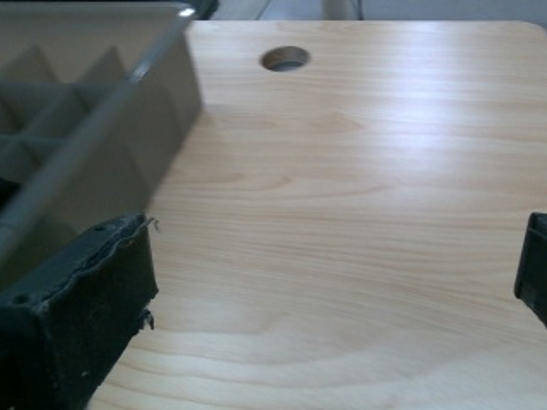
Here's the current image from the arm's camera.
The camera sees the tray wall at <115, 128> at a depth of 20.6 cm.
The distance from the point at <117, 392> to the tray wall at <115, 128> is 13.2 cm.
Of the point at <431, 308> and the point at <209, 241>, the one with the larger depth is the point at <209, 241>.
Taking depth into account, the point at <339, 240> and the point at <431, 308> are 6.3 cm apart.
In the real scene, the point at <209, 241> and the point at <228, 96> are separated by 15.6 cm, point to point.
